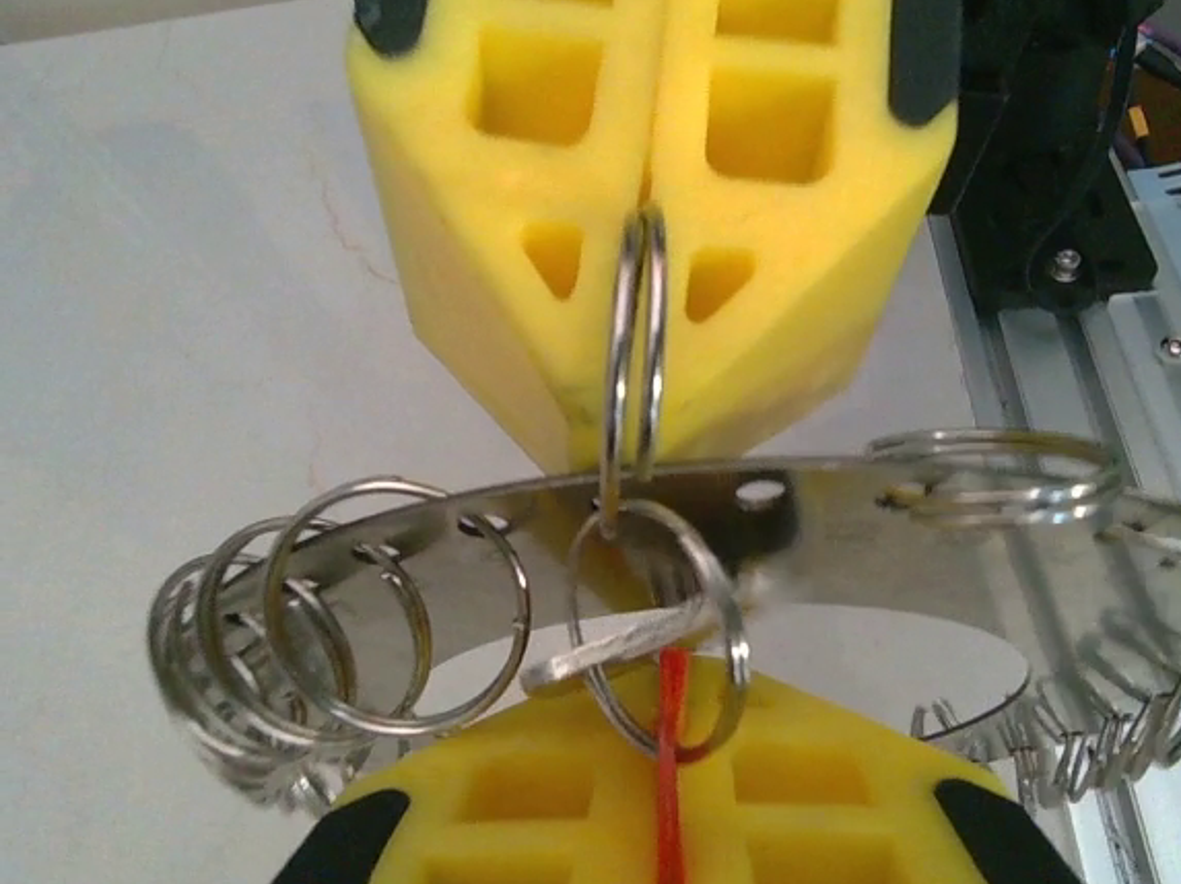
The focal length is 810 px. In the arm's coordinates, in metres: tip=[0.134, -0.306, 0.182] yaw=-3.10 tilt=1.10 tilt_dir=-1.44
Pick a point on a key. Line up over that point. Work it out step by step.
Key: at (668, 734)
Going straight down, the gripper lands at: (674, 700)
Error right in the picture ≈ 0.004 m
Error up in the picture ≈ -0.010 m
Picture right, in the arm's axes = (cos(yaw), sin(yaw)) = (cos(-3.10), sin(-3.10)) = (-0.999, -0.042)
Picture up, in the arm's axes = (-sin(yaw), cos(yaw)) = (0.042, -0.999)
Move = error right * picture right + error up * picture up = 0.004 * (-0.999, -0.042) + (-0.010) * (0.042, -0.999) = (-0.004, 0.010) m
New position = tip + move = (0.134, -0.306) + (-0.004, 0.010) = (0.130, -0.296) m
Length of the move = sqrt((-0.004)^2 + 0.010^2) = 0.011 m
Lined up already (within 0.02 m)? 0.011 < 0.02, so yes
